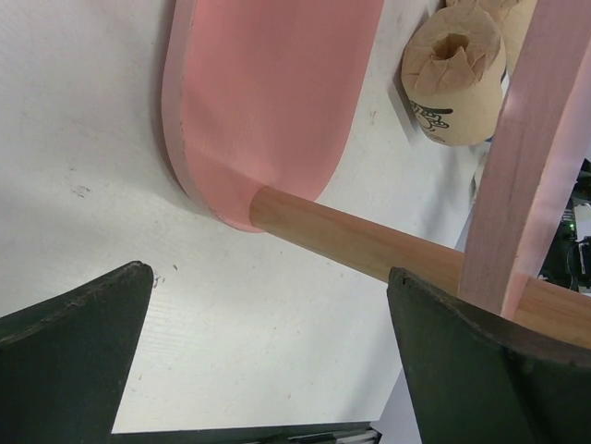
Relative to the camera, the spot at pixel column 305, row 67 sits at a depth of 27.5cm.
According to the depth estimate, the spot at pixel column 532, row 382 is 6.4cm from the camera.
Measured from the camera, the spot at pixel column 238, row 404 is 38.8cm away.
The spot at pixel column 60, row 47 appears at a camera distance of 17.8cm.
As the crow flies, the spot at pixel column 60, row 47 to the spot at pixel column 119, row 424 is 24.2cm.
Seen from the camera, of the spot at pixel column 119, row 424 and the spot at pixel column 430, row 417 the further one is the spot at pixel column 119, row 424.
